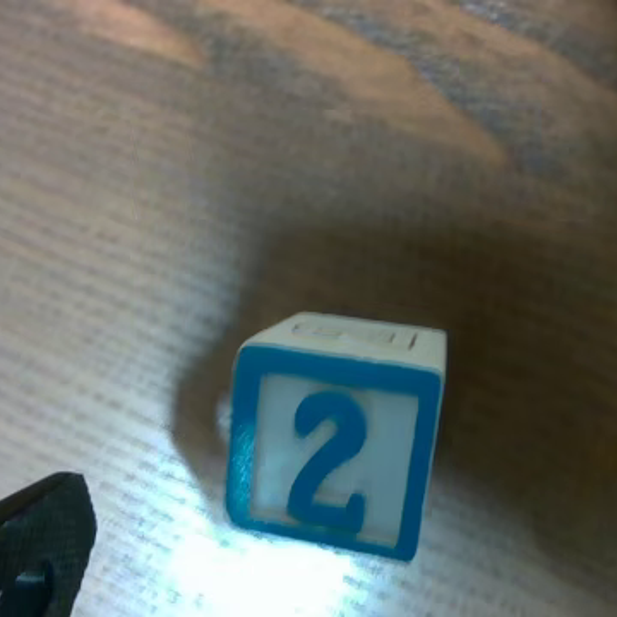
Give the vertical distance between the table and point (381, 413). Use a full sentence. Measured up from the table, point (381, 413) is at 3.1 cm.
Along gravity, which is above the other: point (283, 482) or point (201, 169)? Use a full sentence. Of point (283, 482) and point (201, 169), point (283, 482) is higher.
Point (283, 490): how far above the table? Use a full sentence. Point (283, 490) is 3.0 cm above the table.
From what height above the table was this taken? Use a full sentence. The camera is 10.4 cm above the table.
